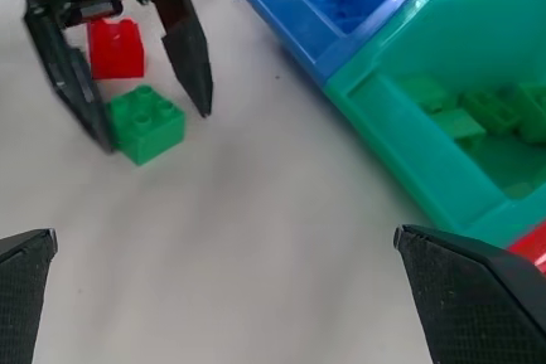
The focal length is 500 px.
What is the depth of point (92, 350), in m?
0.192
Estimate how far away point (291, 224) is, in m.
0.241
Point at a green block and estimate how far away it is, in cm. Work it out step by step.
Location: (145, 121)
Opposite edges: (128, 93), (163, 151)
Span in pixels = √((163 − 128)² + (151 − 93)²) = 68 px
Physical span ≈ 3.4 cm
Distance from the camera = focal length × physical span ÷ span in pixels = 500 × 3.4 ÷ 68 = 25.0 cm
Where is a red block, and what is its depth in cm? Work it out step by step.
Location: (115, 40)
Opposite edges: (114, 23), (118, 77)
Span in pixels = √((118 − 114)² + (77 − 23)²) = 54 px
Physical span ≈ 3.0 cm
Distance from the camera = focal length × physical span ÷ span in pixels = 500 × 3.0 ÷ 54 = 27.8 cm
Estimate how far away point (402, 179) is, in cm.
23.9
